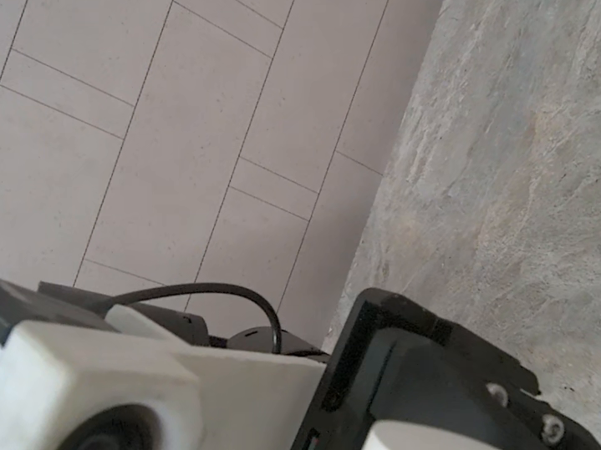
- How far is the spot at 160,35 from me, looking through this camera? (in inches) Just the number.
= 26.7
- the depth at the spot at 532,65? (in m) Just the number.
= 0.565
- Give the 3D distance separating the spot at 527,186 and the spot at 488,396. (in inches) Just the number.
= 17.5
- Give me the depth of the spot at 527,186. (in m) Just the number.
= 0.515
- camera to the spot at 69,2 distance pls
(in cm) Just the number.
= 64.0
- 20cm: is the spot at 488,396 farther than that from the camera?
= No
